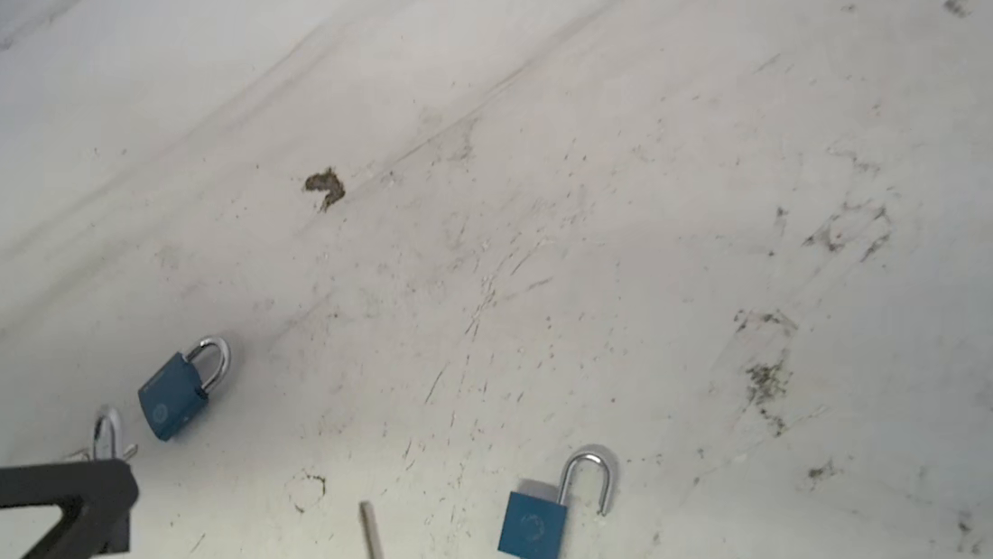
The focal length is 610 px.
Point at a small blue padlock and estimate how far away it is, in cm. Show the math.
Pixel: (175, 395)
Opposite edges: (148, 421), (226, 343)
Span in the image = sqrt((226 - 148)^2 + (421 - 343)^2) = 110 px
Actual span ≈ 6.1 cm
Distance from the camera = focal length * actual span / span in the image = 610 * 6.1 / 110 = 33.8 cm
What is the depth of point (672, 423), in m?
0.251
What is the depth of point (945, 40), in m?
0.249
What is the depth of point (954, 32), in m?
0.248
